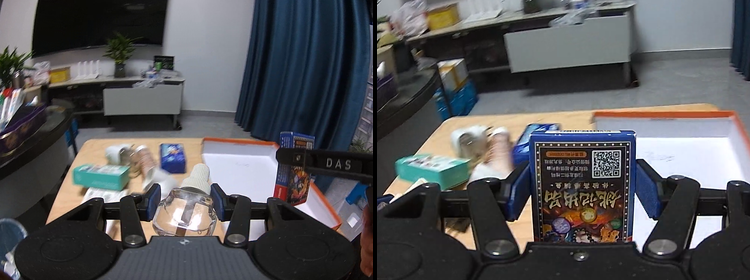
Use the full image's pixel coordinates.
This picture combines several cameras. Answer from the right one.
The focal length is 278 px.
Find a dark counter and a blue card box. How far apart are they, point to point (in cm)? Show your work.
Dark counter: at (410, 102), depth ≈ 53.1 cm
Blue card box: at (582, 182), depth ≈ 11.6 cm
Offset across the image ≈ 38.2 cm
Depth offset = 53.1 − 11.6 = 41.5 cm
Straight-line distance = √(offset across the image² + depth offset²) = √(38.2² + 41.5²) = 56.4 cm
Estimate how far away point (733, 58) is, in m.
1.52
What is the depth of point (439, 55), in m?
1.42
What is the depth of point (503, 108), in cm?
137.8
